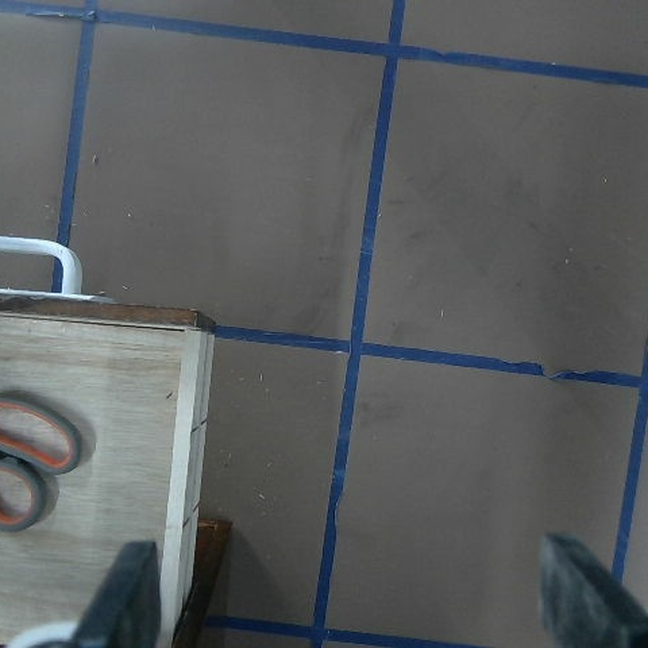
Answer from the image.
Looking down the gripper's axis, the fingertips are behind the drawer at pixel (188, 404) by 18.3 centimeters.
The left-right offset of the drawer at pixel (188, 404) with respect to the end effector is 7.4 centimeters left.
